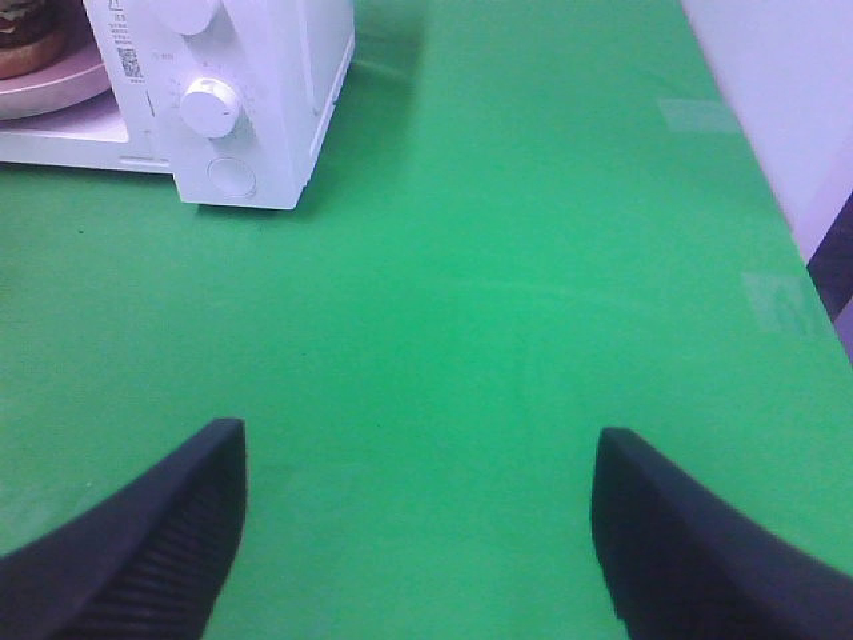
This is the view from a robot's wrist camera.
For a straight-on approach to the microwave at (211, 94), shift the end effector 5.3 inches to the left and 1.6 inches up.
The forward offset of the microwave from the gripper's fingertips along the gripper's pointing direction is 14.0 inches.
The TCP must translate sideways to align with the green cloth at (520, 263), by 3.1 inches to the right.
